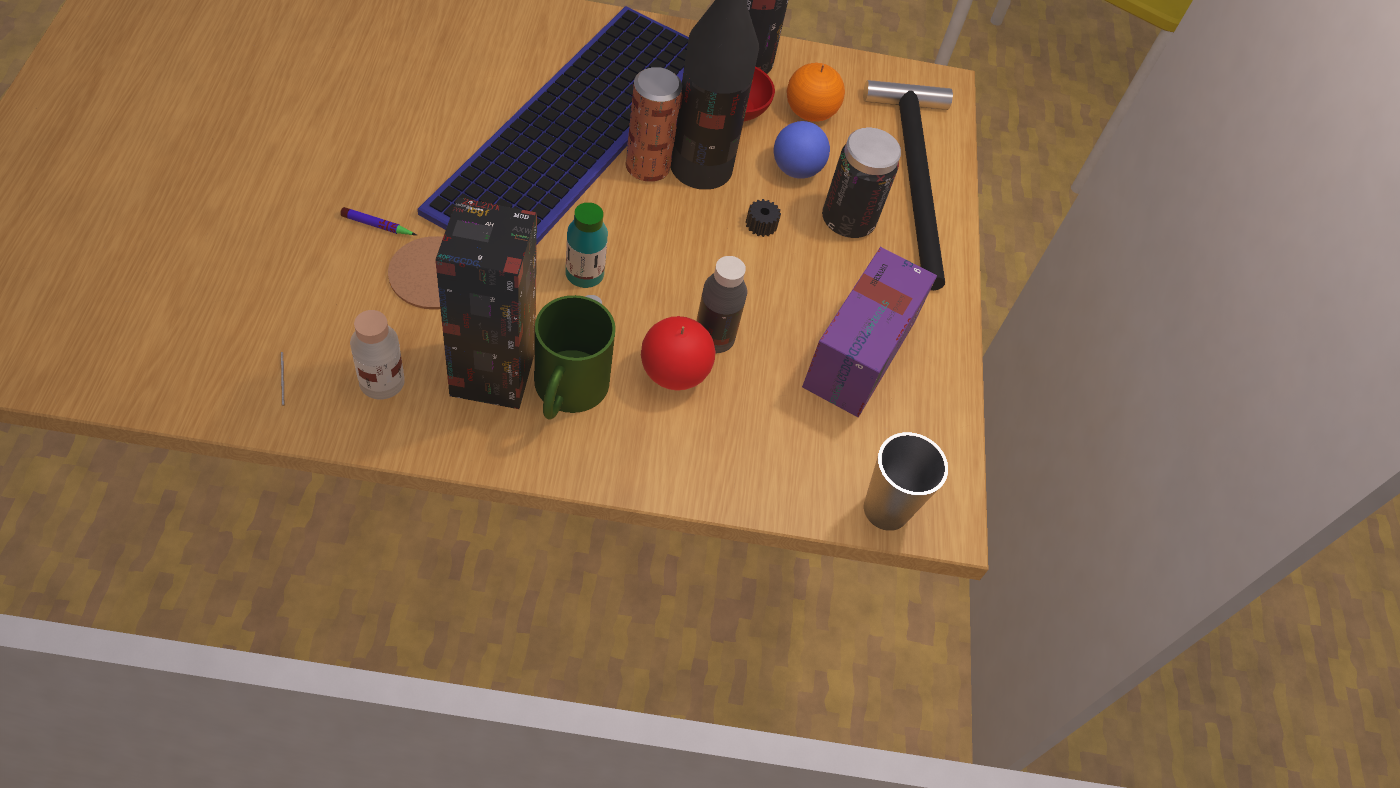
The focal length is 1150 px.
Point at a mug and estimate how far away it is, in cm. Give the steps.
Location: (573, 338)
Opposite edges: (572, 412), (576, 295)
Apparent size = √((576 − 572)² + (412 − 295)²) = 117 px
Physical size ≈ 11.7 cm
Depth = focal length × physical size / apparent size = 1150 × 11.7 / 117 = 115.0 cm
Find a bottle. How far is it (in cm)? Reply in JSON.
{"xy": [586, 246], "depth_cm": 119.4}
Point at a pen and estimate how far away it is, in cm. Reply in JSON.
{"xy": [374, 221], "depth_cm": 125.1}
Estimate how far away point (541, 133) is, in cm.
134.8
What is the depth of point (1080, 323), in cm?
161.5
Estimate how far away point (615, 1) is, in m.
2.608
